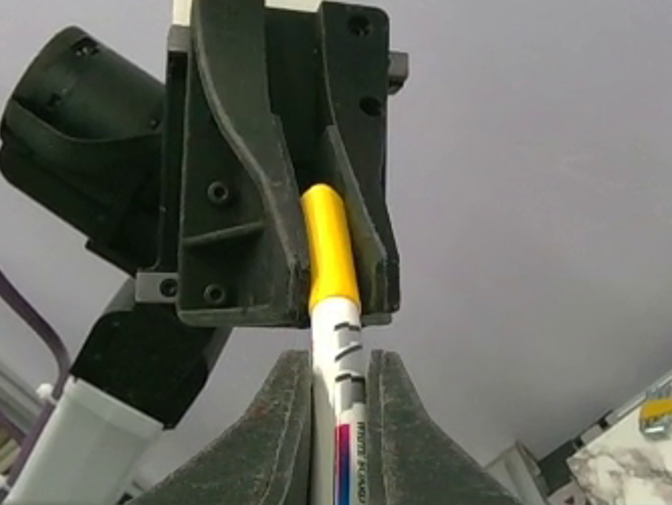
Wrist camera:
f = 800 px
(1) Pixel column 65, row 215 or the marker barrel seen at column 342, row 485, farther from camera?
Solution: Pixel column 65, row 215.
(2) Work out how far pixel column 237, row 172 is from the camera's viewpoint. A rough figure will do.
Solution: Roughly 24 centimeters.
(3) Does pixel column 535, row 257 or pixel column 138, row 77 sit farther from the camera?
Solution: Pixel column 535, row 257.
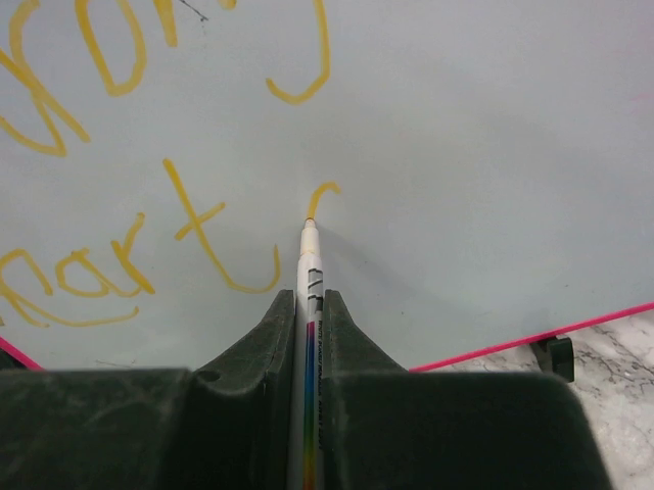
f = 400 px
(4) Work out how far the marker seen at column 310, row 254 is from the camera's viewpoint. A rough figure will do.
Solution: Roughly 16 centimeters.
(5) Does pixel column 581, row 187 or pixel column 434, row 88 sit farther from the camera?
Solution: Pixel column 581, row 187.
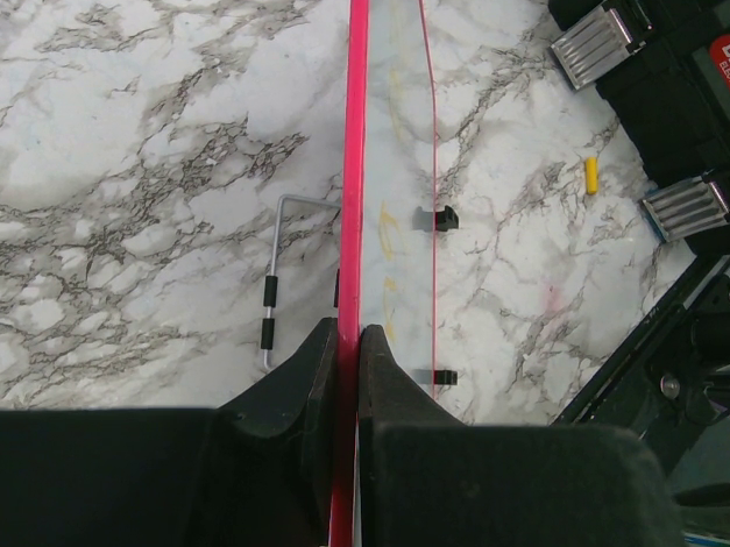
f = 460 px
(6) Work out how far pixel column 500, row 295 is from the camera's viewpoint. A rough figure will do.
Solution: Roughly 47 centimeters.
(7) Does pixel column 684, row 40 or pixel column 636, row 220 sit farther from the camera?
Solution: Pixel column 636, row 220.
